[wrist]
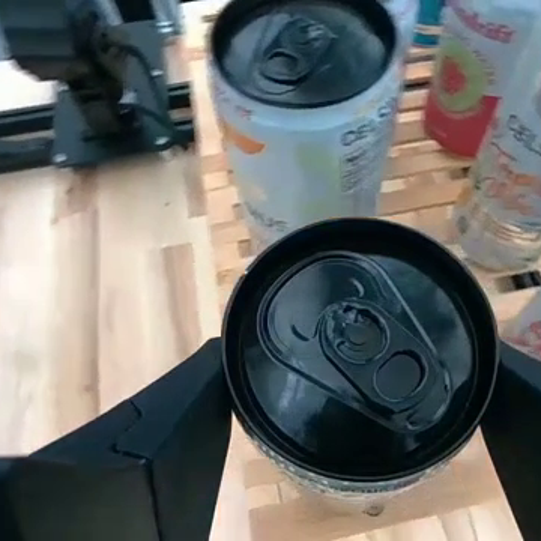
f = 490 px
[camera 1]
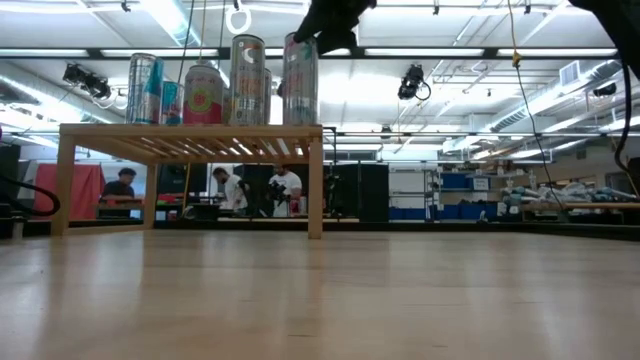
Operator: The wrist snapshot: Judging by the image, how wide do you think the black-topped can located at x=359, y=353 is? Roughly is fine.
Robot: 5 cm
